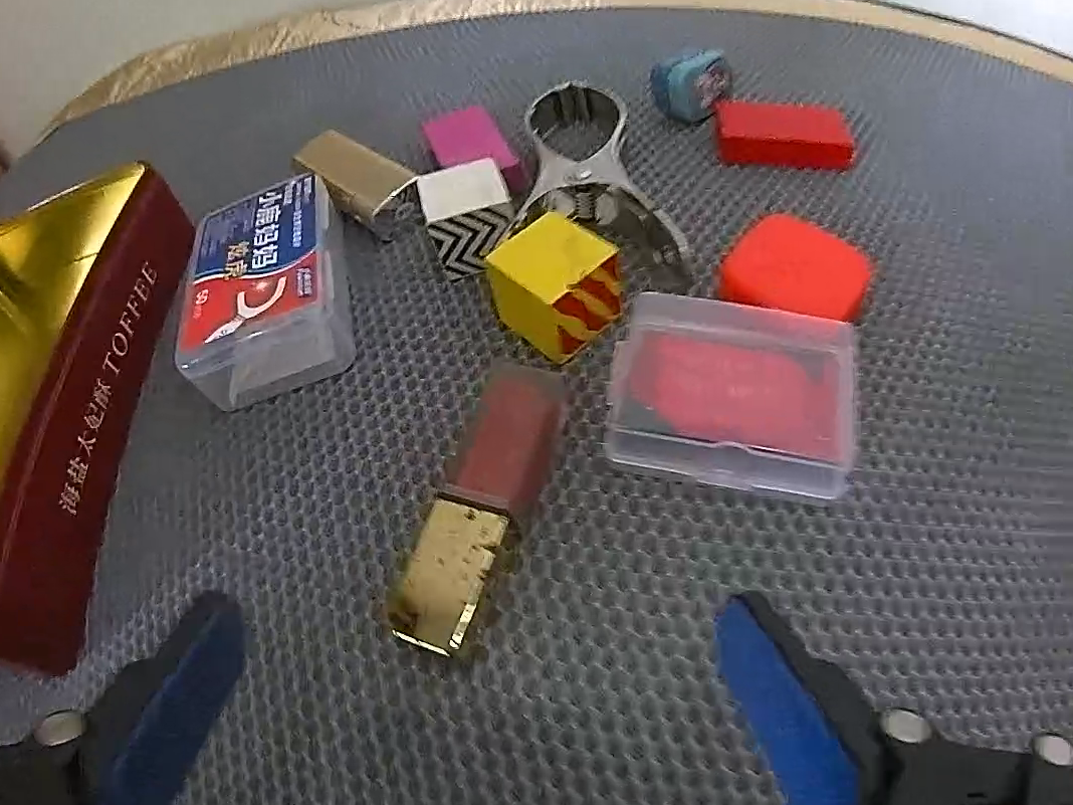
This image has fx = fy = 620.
Q: In a left-right flipped copy of this picture, which side would the red block at x=755, y=134 be on relative to the white zigzag cube at x=464, y=202, right or left?
(A) left
(B) right
A: (A)
Q: Picture this frame reflected across its vertical center line. On which side of the red block at x=755, y=134, left or right, does the yellow cube at x=554, y=274 land?
(A) left
(B) right
A: (B)
Q: If this photo were rotated 180 degrees, which would then sit nearer the top edge, the yellow cube at x=554, y=274 or the red block at x=755, y=134?
(A) the yellow cube
(B) the red block
A: (A)
